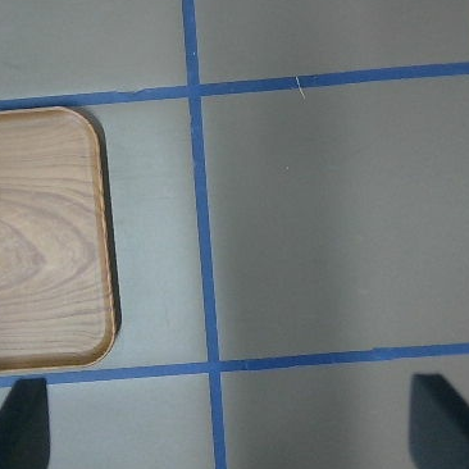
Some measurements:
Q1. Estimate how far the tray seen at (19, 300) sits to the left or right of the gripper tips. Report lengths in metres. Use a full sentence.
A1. The horizontal offset in the image from the tool tip to the tray seen at (19, 300) is 0.151 metres to the left.

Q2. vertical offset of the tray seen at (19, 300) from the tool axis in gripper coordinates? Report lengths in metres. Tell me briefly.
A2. The gripper should go 0.087 metres down.

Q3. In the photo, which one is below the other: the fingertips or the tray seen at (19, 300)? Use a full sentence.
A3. In the photo, the fingertips are below the tray seen at (19, 300).

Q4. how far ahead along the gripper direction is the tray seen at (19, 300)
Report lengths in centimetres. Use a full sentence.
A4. Moving straight along its axis, the tool tip reaches the level of the tray seen at (19, 300) after 34.8 centimetres.

